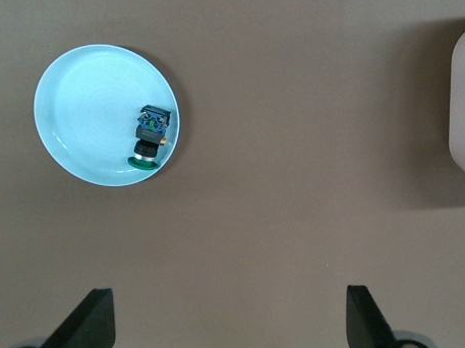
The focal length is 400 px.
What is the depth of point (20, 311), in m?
0.600
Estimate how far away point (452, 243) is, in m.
0.570
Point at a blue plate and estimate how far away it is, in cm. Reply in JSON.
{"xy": [95, 89], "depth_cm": 50.6}
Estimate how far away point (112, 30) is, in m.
0.486
